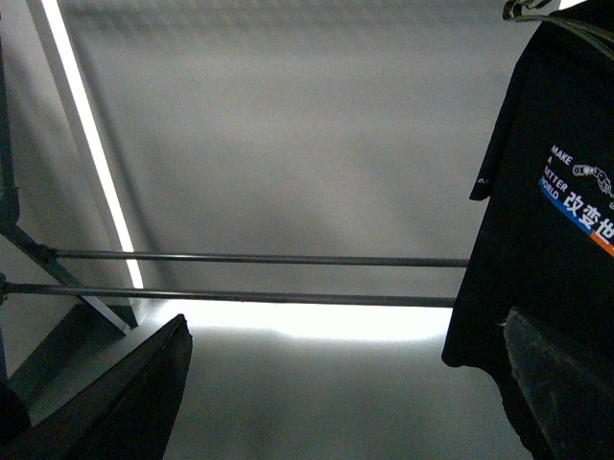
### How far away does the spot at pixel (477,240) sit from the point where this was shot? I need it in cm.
69.4 centimetres

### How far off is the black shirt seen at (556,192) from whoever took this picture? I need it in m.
0.569 metres

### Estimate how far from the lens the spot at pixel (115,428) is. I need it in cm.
6.8 centimetres

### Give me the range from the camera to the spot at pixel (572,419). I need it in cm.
7.6 centimetres

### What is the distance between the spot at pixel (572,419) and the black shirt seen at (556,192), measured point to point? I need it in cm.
59.6 centimetres

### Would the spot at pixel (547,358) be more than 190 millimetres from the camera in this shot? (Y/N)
N

